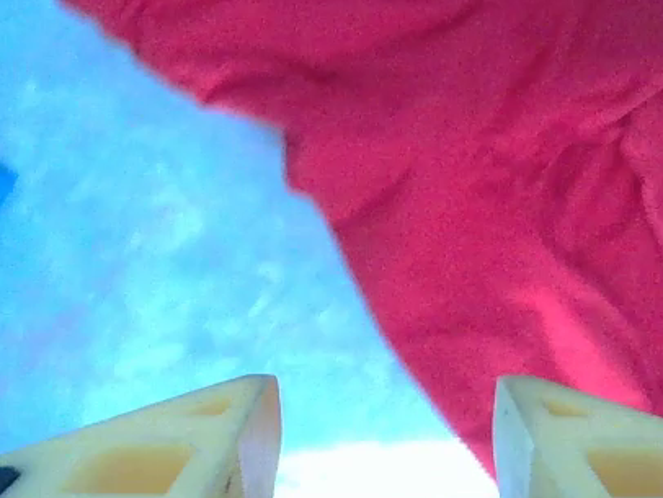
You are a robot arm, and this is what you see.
Q: Determine the left-right offset of the red cloth at <479, 18> from the fingertips. Give it in inches. Positive means right.
A: +1.6
Q: How much approach distance remains between the fingertips and the red cloth at <479, 18> in inches?
A: 9.0
